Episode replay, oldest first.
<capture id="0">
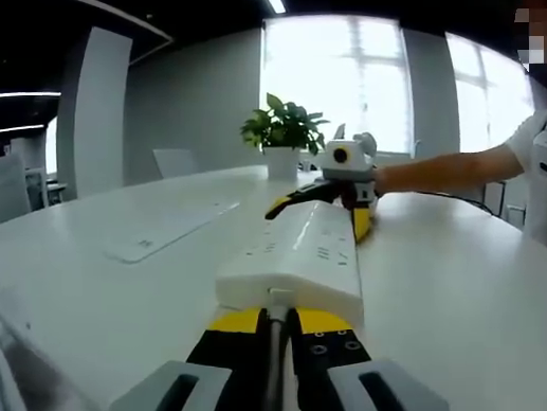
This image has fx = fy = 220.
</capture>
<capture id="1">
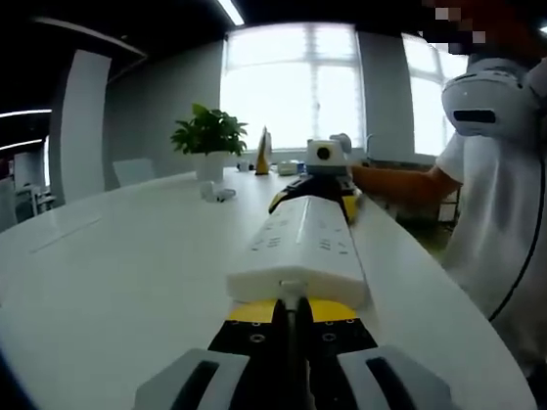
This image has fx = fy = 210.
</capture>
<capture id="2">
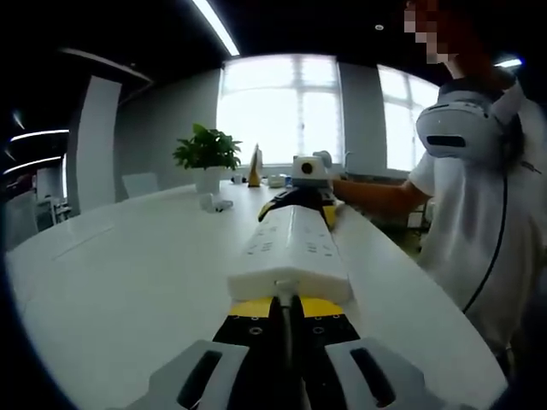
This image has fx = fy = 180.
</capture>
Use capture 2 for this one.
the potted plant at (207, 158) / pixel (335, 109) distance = 212.0 cm
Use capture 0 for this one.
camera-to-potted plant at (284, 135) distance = 85.4 cm
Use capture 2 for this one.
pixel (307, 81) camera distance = 208.1 cm
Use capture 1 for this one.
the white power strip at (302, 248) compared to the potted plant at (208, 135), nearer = The white power strip
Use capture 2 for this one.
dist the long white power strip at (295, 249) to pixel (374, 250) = 14.2 cm
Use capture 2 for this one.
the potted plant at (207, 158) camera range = 81.4 cm
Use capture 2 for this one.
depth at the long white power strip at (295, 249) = 13.6 cm
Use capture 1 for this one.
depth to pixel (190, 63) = 222.6 cm
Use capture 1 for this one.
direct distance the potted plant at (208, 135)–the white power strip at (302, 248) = 86.0 cm
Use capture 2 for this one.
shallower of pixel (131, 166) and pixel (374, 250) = Pixel (374, 250)
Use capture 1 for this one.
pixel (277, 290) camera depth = 11.3 cm
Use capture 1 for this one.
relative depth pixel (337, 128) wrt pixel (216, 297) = 211.6 cm
